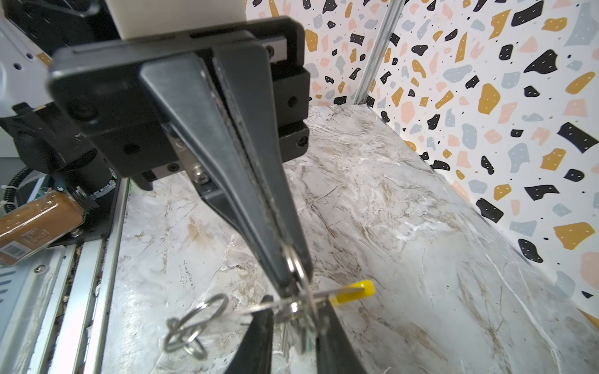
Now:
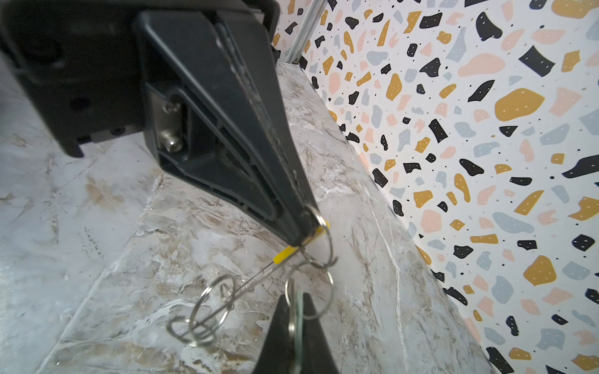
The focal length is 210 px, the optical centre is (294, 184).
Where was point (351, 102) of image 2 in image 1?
[431, 127]
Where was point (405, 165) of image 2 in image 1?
[529, 189]
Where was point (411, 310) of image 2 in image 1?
out of view
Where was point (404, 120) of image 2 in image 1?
[514, 133]
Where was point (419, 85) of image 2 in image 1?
[528, 87]
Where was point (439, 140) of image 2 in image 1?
[583, 149]
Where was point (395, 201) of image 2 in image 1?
[522, 240]
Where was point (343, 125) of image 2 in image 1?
[424, 154]
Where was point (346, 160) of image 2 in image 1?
[435, 191]
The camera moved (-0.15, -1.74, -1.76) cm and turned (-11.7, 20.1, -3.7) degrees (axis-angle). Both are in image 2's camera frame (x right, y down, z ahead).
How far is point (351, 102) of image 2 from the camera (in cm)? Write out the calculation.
In image 1: (431, 127)
Lens distortion: small
Without the rotation = (431, 127) rotated by (11.7, -20.1, 3.7) degrees = (352, 96)
Disparity in y = 96 - 102 = -6 px, too small to triangulate
Depth by eye ≈ 68.3 cm
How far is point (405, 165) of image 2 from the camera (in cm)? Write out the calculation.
In image 1: (529, 189)
Lens distortion: small
Without the rotation = (529, 189) rotated by (11.7, -20.1, 3.7) degrees = (408, 159)
Disparity in y = 159 - 165 = -6 px, too small to triangulate
Depth by eye ≈ 59.6 cm
